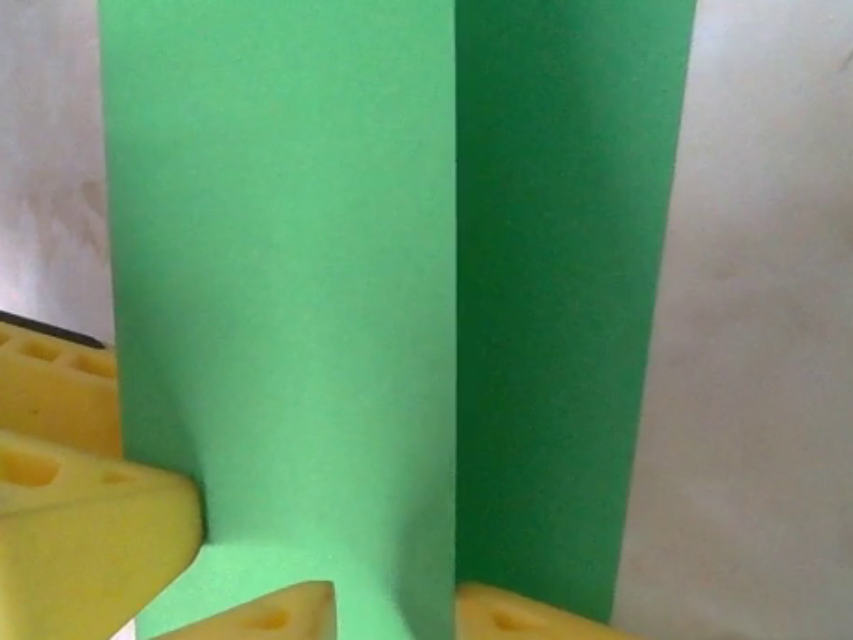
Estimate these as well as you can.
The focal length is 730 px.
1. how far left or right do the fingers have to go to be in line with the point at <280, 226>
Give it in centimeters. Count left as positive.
+1.6
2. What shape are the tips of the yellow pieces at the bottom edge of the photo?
Tapered, roughly wedge-shaped
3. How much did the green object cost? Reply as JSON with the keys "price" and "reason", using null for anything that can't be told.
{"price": null, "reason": "The photo doesn't show what the green object cost."}
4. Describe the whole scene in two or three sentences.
A close-up shows a tall green object with a lighter face and a darker face meeting at a straight vertical edge. Yellow gripper fingers with holes in them reach in from the left and the bottom of the view. The background is a pale, greyish surface with some faint smudges.
